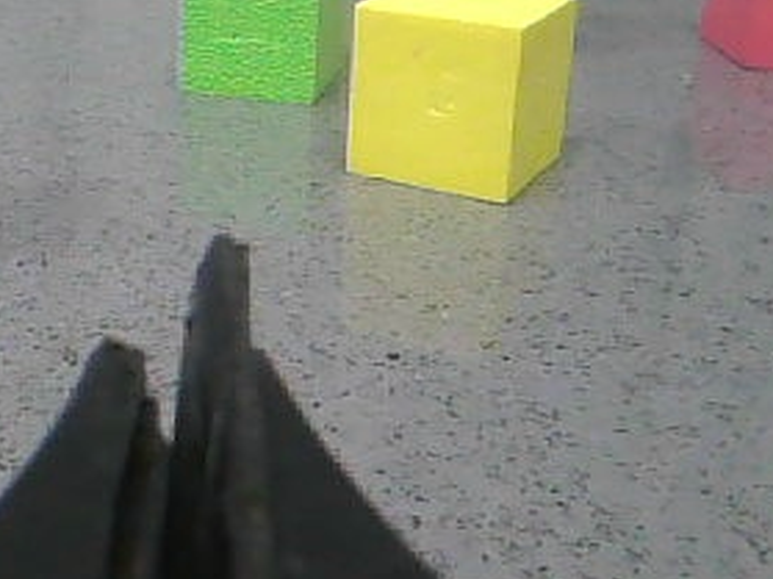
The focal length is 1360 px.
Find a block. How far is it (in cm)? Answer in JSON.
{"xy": [464, 65], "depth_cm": 44.9}
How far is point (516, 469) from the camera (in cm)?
30.5
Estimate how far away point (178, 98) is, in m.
0.57
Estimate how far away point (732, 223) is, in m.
0.45
